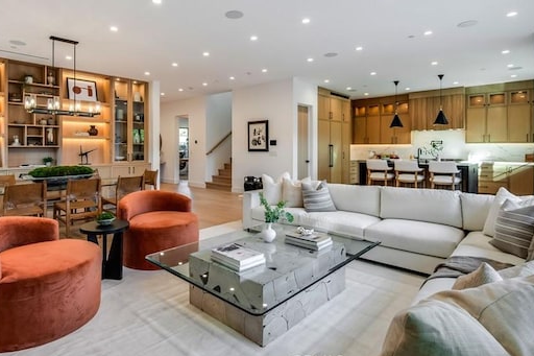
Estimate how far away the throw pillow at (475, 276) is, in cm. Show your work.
Endpoints: (452, 288), (500, 274)
Real size ≈ 20.3 cm
Apparent size = √((500 − 452)² + (288 − 274)²) = 50 px
Focal length ≈ 310 px
Depth = focal length × real size ÷ apparent size = 310 × 20.3 ÷ 50 = 125.9 cm
